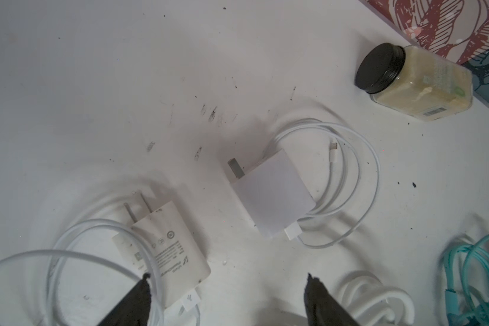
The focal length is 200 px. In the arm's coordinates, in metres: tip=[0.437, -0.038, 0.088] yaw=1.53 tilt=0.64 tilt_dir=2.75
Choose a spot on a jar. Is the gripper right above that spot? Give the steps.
Jar: pixel (414, 83)
Spot straight below the gripper: (205, 258)
Offset right in the image ≈ 0.195 m
Offset up in the image ≈ 0.142 m
Image right, in the arm's axes = (cos(yaw), sin(yaw)) = (cos(1.53), sin(1.53)) = (0.041, 0.999)
Image up, in the arm's axes = (-sin(yaw), cos(yaw)) = (-0.999, 0.041)
Move = offset right × image right + offset up × image up = 0.195 × (0.041, 0.999) + 0.142 × (-0.999, 0.041) = (-0.134, 0.201) m
New position = tip + move = (0.437, -0.038) + (-0.134, 0.201) = (0.303, 0.163) m
Distance to move = √((-0.134)² + 0.201²) = 0.242 m
Lined up (within 0.02 m)? 0.242 ≥ 0.02, so no
